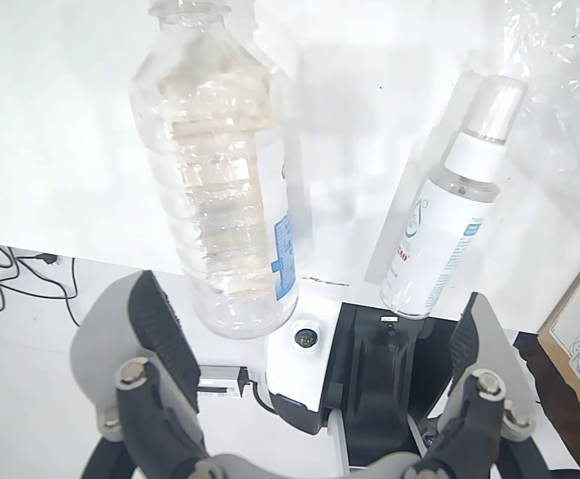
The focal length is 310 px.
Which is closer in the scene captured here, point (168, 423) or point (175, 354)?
point (168, 423)

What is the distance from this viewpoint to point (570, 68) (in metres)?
0.149

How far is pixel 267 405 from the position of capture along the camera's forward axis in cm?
132.8

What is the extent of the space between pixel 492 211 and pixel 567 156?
5.1 centimetres

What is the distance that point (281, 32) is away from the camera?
0.161 meters

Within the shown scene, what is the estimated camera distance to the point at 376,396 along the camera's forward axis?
72.9 cm

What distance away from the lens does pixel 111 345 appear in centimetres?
8.8

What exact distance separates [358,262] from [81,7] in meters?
0.212

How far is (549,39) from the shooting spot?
14.5 centimetres

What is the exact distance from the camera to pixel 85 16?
6.51 inches

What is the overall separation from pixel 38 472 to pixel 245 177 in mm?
2723

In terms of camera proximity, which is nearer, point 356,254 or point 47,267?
point 356,254

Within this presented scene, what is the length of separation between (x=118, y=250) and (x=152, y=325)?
16.2 centimetres

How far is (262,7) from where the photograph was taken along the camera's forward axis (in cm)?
15.7

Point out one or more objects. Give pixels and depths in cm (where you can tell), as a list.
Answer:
- clear water bottle [219,195]
- white spray bottle [442,221]: 16.3 cm

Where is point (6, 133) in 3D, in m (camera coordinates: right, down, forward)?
(-0.175, -0.065, 0.200)

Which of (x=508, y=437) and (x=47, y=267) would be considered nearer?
(x=508, y=437)

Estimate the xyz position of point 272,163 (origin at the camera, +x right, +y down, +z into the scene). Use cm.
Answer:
(-0.8, -3.4, 14.4)
